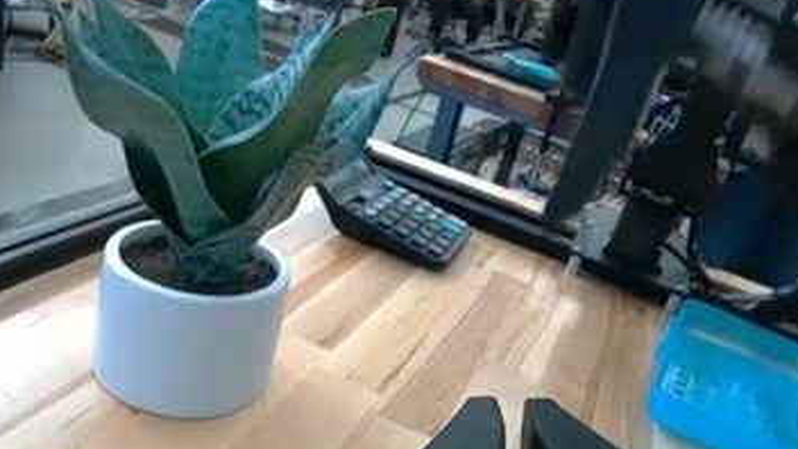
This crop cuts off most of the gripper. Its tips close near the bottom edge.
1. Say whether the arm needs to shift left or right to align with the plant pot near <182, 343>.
Left
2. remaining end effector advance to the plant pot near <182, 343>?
24.8 cm
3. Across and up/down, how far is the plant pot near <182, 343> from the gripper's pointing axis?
15.0 cm left; 8.8 cm down
